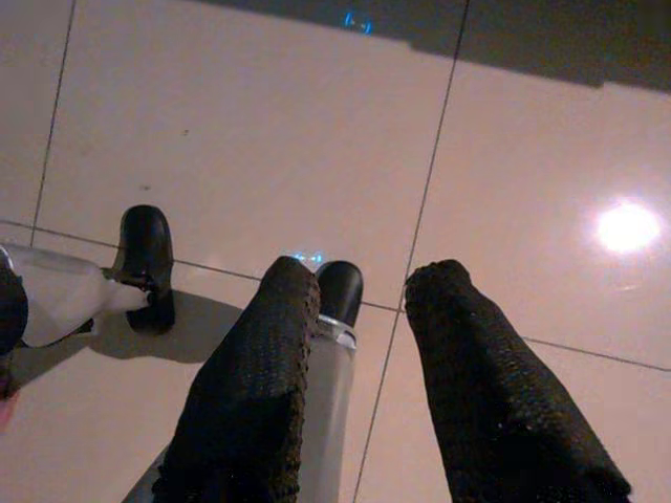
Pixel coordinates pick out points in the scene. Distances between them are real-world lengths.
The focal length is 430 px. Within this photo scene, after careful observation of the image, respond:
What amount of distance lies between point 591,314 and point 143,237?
66.1 cm

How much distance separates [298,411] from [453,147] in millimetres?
603

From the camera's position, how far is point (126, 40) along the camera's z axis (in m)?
0.641

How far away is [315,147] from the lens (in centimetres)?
62.7

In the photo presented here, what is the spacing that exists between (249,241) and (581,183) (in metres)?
0.488

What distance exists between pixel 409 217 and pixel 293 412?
22.68 inches

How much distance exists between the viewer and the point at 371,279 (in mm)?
627

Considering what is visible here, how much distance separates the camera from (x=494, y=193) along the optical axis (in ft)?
2.011

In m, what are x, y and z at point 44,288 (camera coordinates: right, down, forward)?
(-0.250, 0.036, 0.364)

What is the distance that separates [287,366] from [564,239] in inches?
25.23

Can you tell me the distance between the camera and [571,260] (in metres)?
0.610

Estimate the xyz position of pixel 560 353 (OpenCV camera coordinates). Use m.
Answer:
(0.326, 0.156, 0.614)

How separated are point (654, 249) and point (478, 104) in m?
0.326

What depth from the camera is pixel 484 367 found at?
0.065 metres

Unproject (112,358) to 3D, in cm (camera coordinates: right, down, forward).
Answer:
(-34.1, 17.2, 64.7)

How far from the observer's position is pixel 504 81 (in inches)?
23.91

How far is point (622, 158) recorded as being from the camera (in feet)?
1.978

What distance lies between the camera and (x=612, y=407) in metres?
0.607
